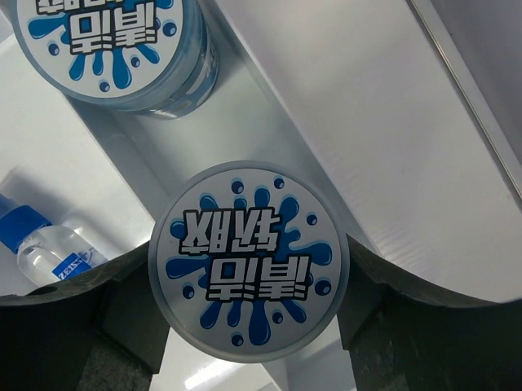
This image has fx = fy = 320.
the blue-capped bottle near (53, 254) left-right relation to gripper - Left.
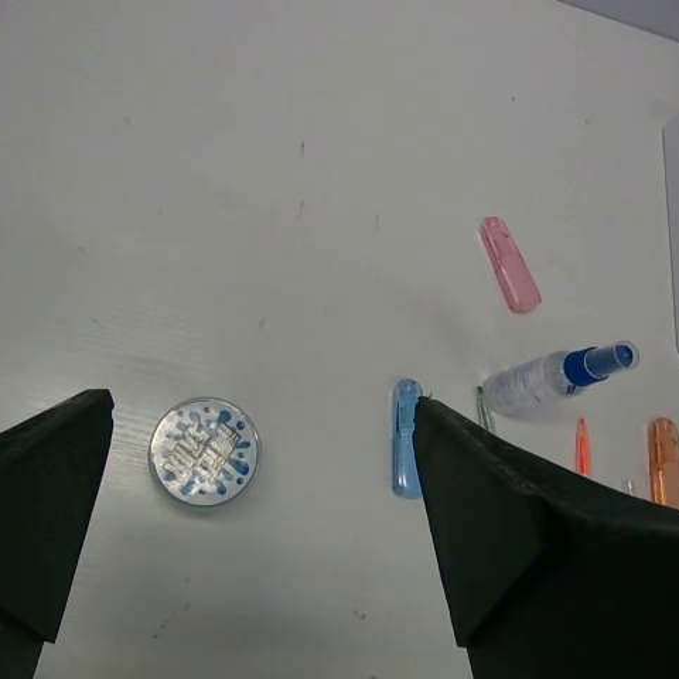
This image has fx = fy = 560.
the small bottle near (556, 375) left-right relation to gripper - Right.
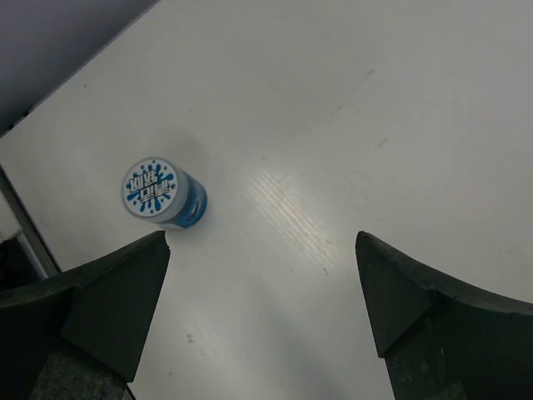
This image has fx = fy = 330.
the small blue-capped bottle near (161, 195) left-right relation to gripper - Left.
